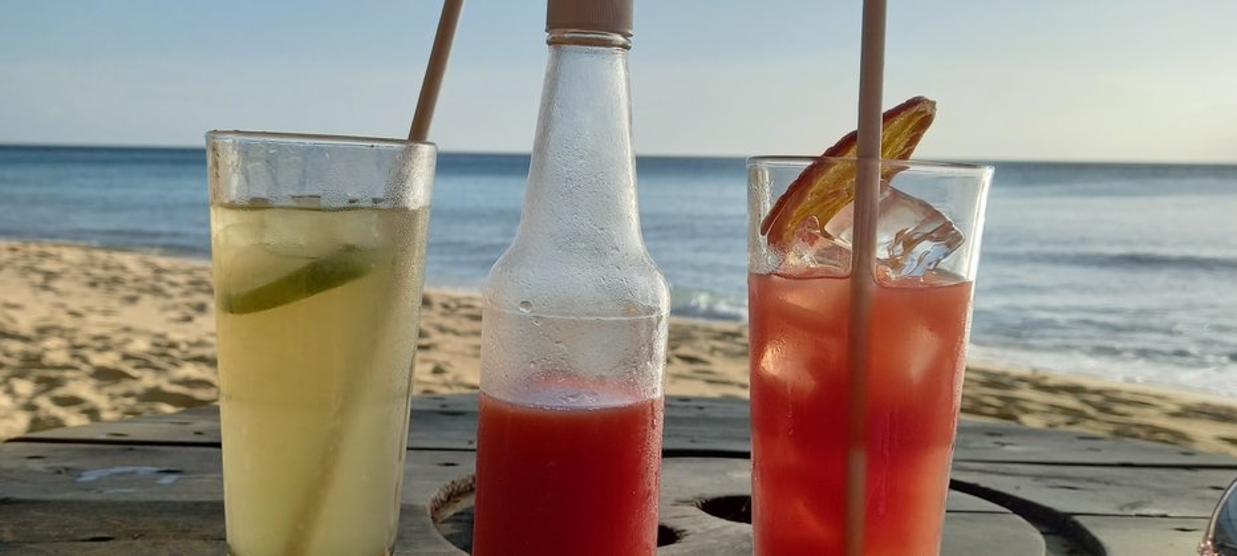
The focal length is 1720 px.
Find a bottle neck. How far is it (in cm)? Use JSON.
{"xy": [583, 149], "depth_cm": 54.0}
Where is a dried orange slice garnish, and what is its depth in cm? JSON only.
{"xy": [840, 178], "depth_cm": 55.6}
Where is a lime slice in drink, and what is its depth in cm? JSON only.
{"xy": [304, 280], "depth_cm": 55.4}
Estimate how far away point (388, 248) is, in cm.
56.0
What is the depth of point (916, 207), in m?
0.56
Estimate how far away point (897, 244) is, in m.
0.57
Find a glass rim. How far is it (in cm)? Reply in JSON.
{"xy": [854, 159], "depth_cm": 54.9}
